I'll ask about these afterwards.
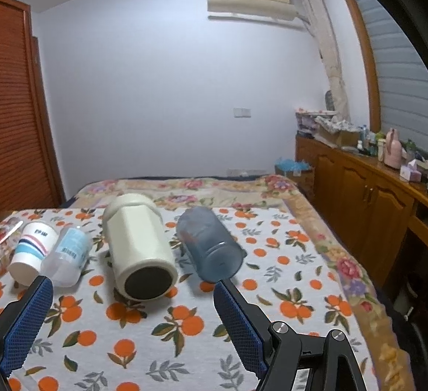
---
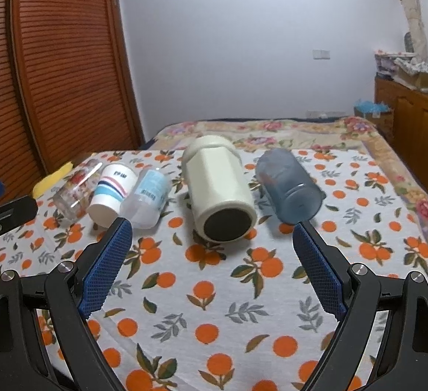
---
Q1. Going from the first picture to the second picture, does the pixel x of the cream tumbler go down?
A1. No

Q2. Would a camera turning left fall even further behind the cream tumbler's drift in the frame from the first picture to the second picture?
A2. Yes

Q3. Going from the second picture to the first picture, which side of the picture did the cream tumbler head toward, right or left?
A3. Left

